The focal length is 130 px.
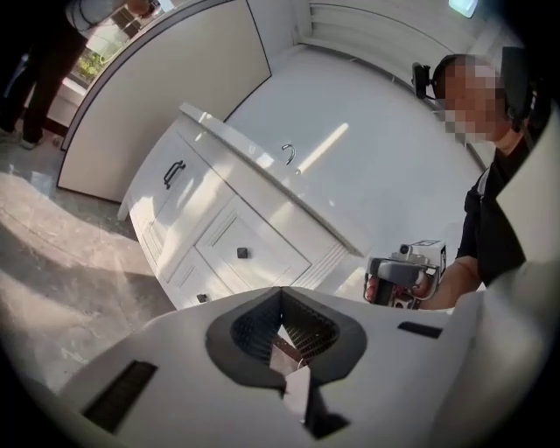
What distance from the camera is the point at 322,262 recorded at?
1.091 feet

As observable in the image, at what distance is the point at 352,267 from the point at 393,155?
893 mm

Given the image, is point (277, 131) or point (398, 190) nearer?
point (398, 190)

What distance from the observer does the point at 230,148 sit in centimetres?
40.0

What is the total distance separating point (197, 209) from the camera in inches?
16.07

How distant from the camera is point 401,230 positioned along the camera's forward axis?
70.5 cm

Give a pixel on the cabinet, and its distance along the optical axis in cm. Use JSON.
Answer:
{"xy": [189, 209], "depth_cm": 41.4}

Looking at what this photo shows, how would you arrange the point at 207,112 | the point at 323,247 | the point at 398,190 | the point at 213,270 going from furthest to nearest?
the point at 207,112, the point at 398,190, the point at 213,270, the point at 323,247

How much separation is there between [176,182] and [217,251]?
0.343m

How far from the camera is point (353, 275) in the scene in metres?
0.735

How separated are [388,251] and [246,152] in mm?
958

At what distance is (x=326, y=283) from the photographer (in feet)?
2.486

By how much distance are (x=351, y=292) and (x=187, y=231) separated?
0.929m

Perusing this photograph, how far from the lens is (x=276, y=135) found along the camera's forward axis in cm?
91.7

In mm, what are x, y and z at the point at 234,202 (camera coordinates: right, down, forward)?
(-142, -64, 388)

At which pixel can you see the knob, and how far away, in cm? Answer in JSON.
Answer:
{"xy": [243, 254], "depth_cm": 35.3}

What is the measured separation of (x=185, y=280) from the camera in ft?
1.278

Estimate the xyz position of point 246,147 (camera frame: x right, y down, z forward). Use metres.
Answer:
(-0.101, -0.223, 0.350)

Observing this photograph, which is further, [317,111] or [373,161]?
[317,111]
